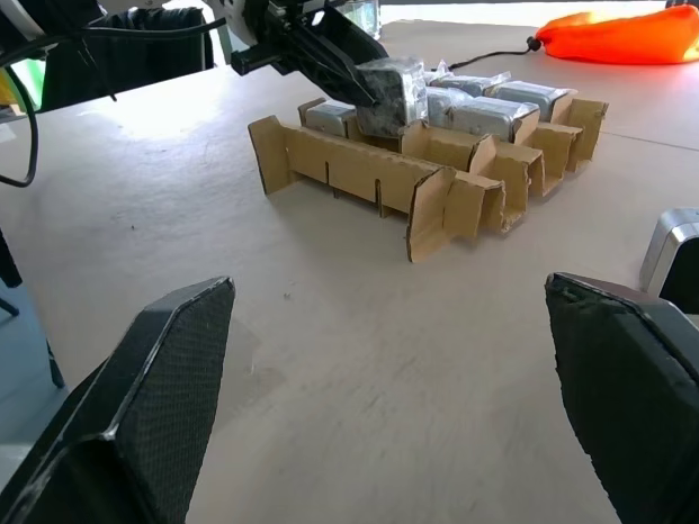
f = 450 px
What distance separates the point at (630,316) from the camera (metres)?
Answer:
around 0.073 metres
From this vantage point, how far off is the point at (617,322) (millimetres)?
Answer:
around 73 millimetres
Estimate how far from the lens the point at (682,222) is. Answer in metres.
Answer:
around 0.177 metres
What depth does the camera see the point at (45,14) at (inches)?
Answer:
around 10.4 inches
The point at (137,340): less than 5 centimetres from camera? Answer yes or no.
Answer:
no
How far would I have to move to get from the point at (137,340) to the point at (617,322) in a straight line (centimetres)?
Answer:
around 7.7 centimetres
